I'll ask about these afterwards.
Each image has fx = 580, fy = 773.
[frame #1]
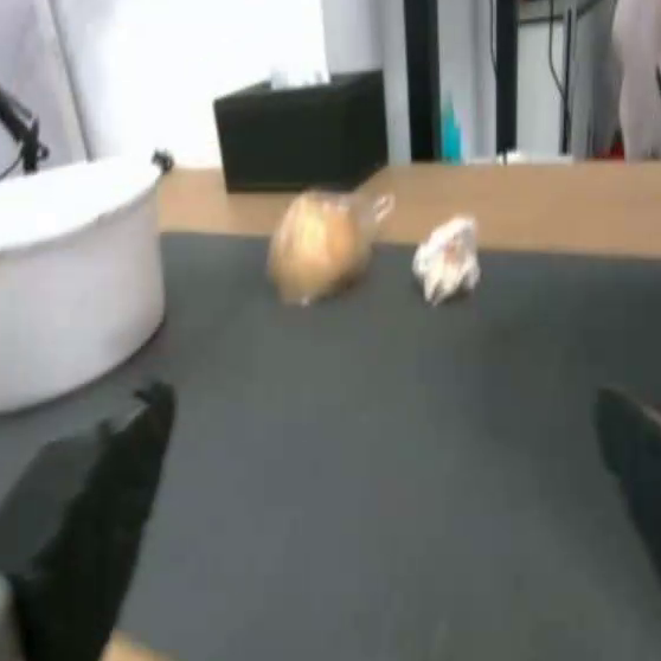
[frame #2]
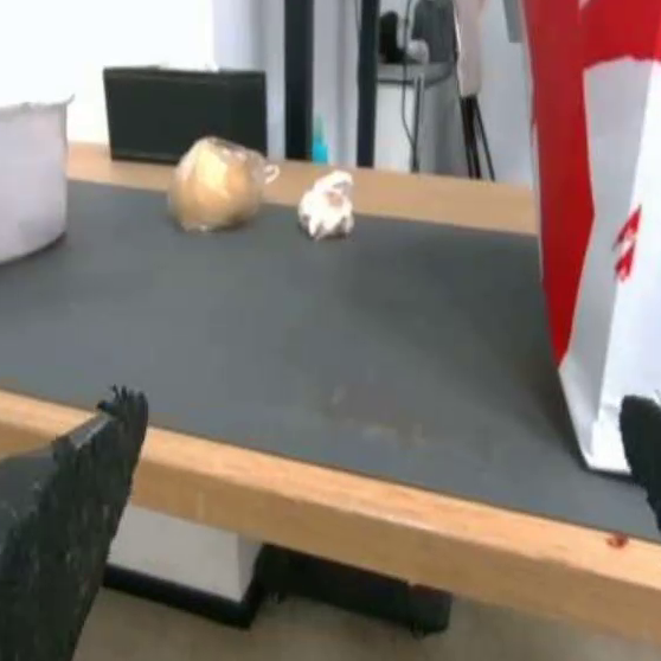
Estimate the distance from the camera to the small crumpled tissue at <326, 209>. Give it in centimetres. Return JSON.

{"estimate_cm": 55.3}

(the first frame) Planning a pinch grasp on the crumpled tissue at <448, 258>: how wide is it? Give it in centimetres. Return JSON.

{"estimate_cm": 5.3}

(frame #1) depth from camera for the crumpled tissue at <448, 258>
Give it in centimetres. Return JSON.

{"estimate_cm": 45.4}

